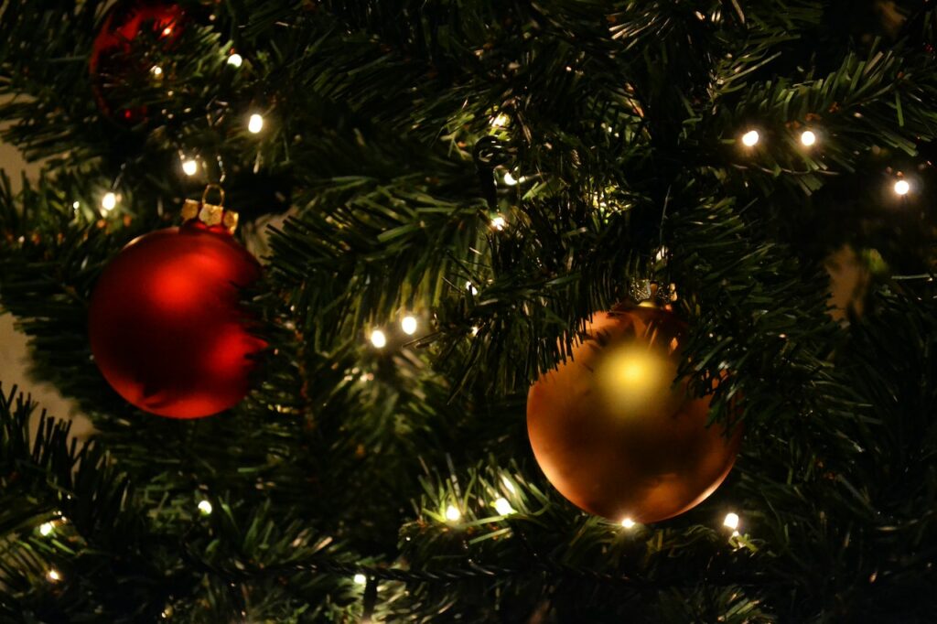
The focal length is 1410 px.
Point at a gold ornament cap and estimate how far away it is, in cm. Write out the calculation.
Location: (210, 210)
Edge pixels: (184, 202), (236, 220)
Span in pixels = √((236 − 184)² + (220 − 202)²) = 55 px
Physical span ≈ 2.0 cm
Depth = focal length × physical span ÷ span in pixels = 1410 × 2.0 ÷ 55 = 51.3 cm
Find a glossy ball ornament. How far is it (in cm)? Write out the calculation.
Location: (628, 423)
Edge pixels: (590, 323), (663, 518)
Span in pixels = √((663 − 590)² + (518 − 323)²) = 208 px
Physical span ≈ 6.0 cm
Depth = focal length × physical span ÷ span in pixels = 1410 × 6.0 ÷ 208 = 40.7 cm
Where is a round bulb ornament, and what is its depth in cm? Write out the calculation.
Location: (178, 317)
Edge pixels: (161, 414), (206, 189)
Span in pixels = √((206 − 161)² + (414 − 189)²) = 229 px
Physical span ≈ 7.6 cm
Depth = focal length × physical span ÷ span in pixels = 1410 × 7.6 ÷ 229 = 46.8 cm
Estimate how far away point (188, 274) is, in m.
0.464
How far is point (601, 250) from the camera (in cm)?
39.7
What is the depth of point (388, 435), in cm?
54.2
